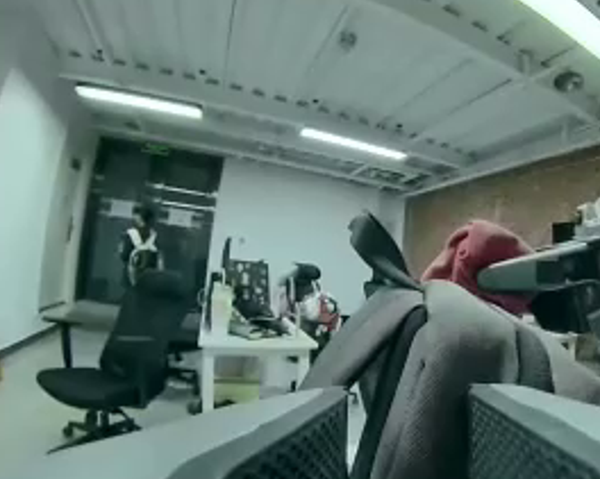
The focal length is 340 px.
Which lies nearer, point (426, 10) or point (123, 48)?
point (426, 10)

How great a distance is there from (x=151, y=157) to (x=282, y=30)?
299.9 centimetres

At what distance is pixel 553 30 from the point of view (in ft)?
5.552

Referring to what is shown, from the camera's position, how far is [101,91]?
10.076ft

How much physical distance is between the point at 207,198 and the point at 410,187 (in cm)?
294.2

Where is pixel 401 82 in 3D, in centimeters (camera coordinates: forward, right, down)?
(295.8, 88.8, -148.7)

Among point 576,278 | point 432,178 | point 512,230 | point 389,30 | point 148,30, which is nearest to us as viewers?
point 576,278

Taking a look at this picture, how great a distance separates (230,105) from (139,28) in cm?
121.0

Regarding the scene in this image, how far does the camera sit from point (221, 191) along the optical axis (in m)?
4.826

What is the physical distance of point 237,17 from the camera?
246.4 cm

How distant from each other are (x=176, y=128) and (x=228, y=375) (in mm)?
3241

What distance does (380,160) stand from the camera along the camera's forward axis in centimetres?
452.4

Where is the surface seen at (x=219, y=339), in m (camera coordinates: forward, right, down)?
(1.847, -0.433, 0.519)

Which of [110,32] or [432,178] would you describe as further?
[432,178]

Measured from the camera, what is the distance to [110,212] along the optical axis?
4.754 m

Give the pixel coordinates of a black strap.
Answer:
[362,432]

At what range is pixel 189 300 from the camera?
7.714 ft

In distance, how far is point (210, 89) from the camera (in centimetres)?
361.3
